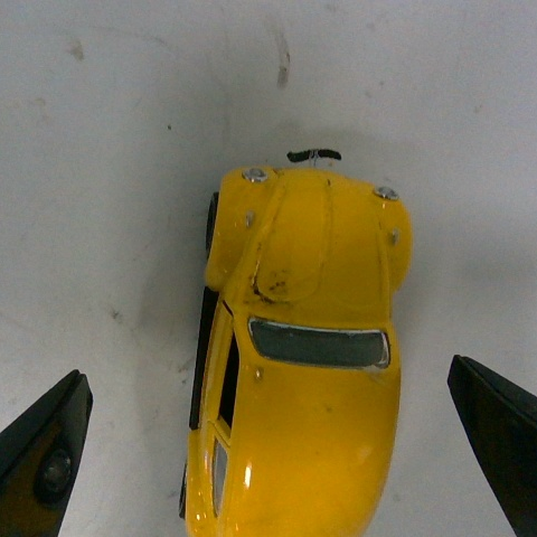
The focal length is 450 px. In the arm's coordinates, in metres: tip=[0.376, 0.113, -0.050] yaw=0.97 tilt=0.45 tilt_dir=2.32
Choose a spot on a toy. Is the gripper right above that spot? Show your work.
Toy: at (294, 416)
Going straight down, the gripper lands at: (249, 373)
Offset right in the picture ≈ 0.005 m
Offset up in the picture ≈ -0.002 m
Picture right, in the arm's axes = (cos(yaw), sin(yaw)) = (cos(0.97), sin(0.97)) = (0.565, 0.825)
Picture up, in the arm's axes = (-sin(yaw), cos(yaw)) = (-0.825, 0.565)
Move = offset right × picture right + offset up × picture up = 0.005 × (0.565, 0.825) + (-0.002) × (-0.825, 0.565) = (0.004, 0.003) m
Target = tip + move = (0.376, 0.113) + (0.004, 0.003) = (0.380, 0.116) m
Length of the move = √(0.004² + 0.003²) = 0.005 m
Lined up (within 0.02 m)? 0.005 < 0.02, so yes
